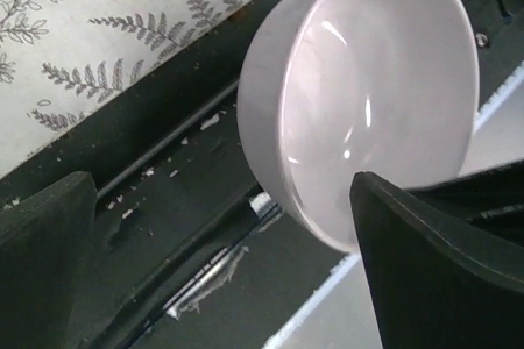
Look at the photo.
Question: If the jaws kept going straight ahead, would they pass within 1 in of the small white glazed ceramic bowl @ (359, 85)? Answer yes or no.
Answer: No

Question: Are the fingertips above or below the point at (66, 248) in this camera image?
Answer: Above

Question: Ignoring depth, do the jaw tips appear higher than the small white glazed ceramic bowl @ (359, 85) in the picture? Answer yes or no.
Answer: No

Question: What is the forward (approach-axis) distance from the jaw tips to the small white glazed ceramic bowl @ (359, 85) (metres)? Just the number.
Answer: 0.073

